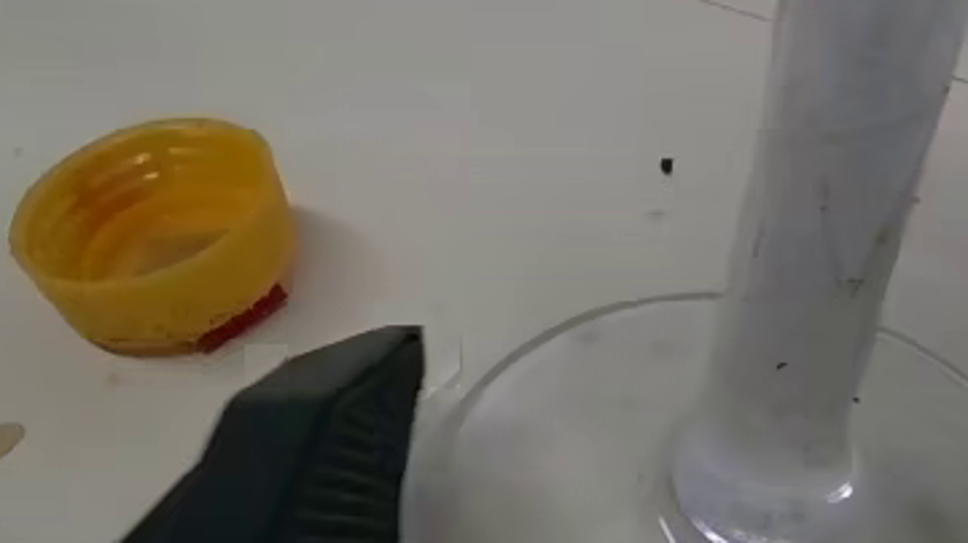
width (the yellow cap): 28 mm
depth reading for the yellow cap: 130 mm
